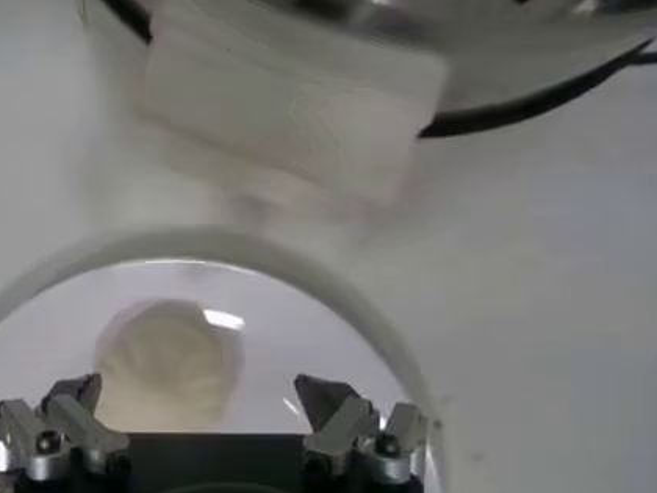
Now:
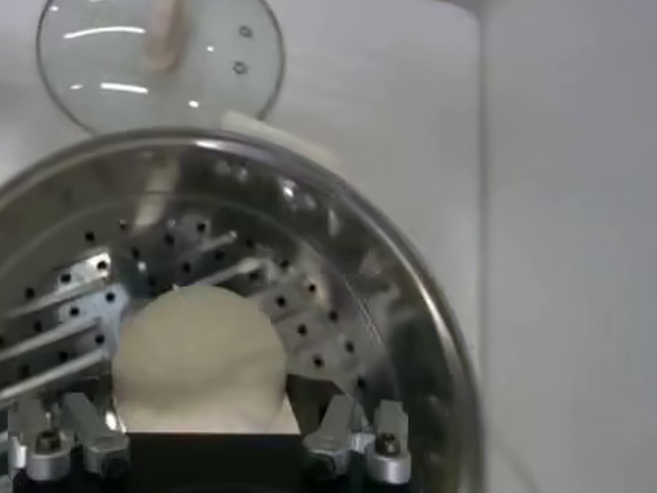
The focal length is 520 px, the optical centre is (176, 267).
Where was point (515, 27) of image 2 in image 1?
out of view
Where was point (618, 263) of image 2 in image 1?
out of view
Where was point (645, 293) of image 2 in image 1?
out of view
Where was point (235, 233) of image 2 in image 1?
out of view
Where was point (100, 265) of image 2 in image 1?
out of view
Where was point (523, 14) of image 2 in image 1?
out of view
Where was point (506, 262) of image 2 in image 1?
out of view
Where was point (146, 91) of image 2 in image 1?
out of view
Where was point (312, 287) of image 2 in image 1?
out of view
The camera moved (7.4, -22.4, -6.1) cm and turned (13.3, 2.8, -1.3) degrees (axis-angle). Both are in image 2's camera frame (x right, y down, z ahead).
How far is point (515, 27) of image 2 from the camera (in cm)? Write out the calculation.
In image 1: out of view, so can't triangulate
Estimated depth ≈ 58.5 cm
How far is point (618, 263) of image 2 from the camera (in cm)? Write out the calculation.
In image 1: out of view, so can't triangulate
Estimated depth ≈ 38.0 cm
